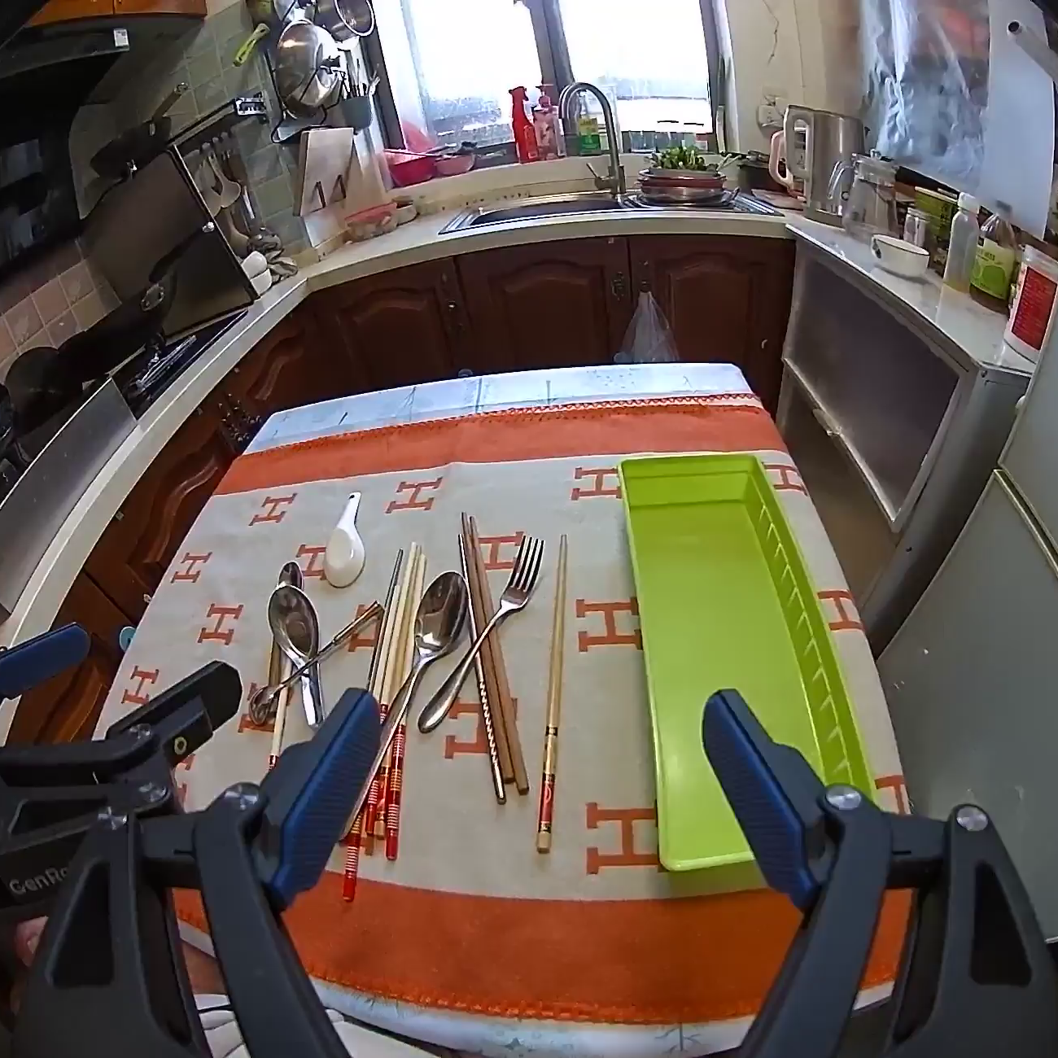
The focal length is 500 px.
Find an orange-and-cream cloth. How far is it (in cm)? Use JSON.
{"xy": [483, 946], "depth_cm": 21.2}
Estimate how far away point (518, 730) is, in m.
0.301
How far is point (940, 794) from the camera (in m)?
0.491
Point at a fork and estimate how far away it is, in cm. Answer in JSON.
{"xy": [523, 578], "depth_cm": 37.4}
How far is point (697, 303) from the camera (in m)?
0.968
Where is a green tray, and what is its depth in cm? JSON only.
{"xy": [727, 596], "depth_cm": 34.3}
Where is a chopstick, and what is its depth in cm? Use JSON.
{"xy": [560, 592], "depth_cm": 36.5}
